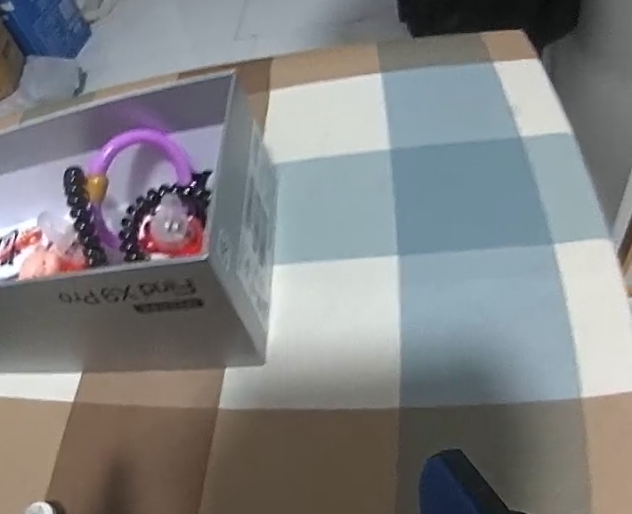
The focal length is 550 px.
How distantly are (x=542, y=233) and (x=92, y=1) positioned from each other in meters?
1.566

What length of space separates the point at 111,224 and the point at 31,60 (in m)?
1.139

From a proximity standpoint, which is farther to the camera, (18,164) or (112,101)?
(18,164)

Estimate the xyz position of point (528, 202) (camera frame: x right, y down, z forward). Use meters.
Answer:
(0.089, -0.023, 0.216)

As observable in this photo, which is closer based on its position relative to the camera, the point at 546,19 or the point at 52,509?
the point at 52,509

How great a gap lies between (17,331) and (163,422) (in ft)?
0.213

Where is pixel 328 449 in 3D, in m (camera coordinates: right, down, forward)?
(0.006, 0.062, 0.171)

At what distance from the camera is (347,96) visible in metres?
0.282

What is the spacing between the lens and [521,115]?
0.248 m

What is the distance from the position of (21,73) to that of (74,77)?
0.128 metres

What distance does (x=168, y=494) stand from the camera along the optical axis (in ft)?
0.554

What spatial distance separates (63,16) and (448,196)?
4.469 feet

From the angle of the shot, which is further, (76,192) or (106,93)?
(106,93)

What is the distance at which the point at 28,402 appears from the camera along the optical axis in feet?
0.660

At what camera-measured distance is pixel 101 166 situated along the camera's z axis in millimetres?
214

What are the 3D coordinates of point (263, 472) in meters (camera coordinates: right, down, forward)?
(-0.015, 0.070, 0.169)

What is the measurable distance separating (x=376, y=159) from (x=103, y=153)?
0.121 metres

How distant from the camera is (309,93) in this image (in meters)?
0.291

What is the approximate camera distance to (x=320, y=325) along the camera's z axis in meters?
0.201

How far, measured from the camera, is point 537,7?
389mm

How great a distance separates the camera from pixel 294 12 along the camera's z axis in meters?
1.206

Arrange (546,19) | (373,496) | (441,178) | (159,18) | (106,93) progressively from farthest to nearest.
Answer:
(159,18) → (546,19) → (106,93) → (441,178) → (373,496)

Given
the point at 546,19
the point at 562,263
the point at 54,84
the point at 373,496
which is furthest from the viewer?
the point at 54,84
